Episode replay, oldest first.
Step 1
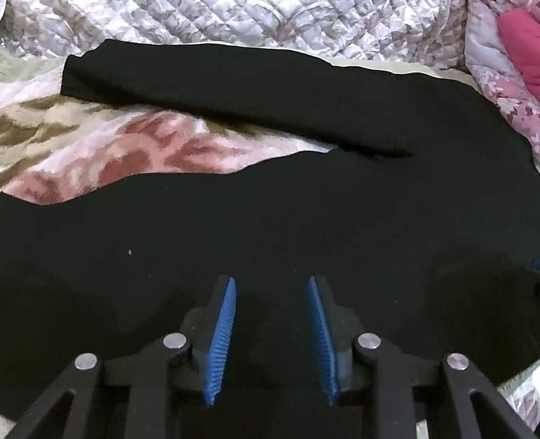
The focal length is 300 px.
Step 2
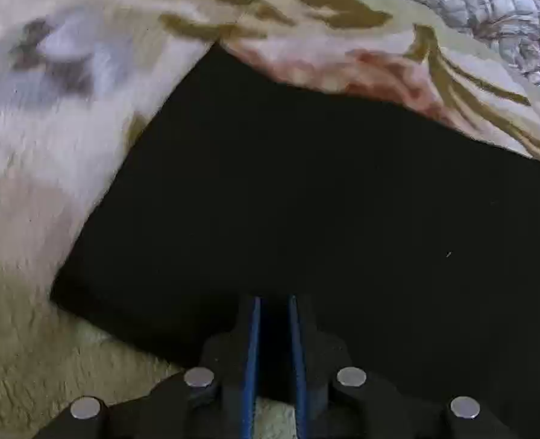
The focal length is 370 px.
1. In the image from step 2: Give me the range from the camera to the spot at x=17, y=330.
9.3 cm
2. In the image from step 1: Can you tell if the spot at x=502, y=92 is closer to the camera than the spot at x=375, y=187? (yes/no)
No
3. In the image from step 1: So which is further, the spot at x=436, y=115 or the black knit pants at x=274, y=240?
The spot at x=436, y=115
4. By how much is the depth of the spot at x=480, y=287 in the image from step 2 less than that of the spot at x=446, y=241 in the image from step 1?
4.0 cm
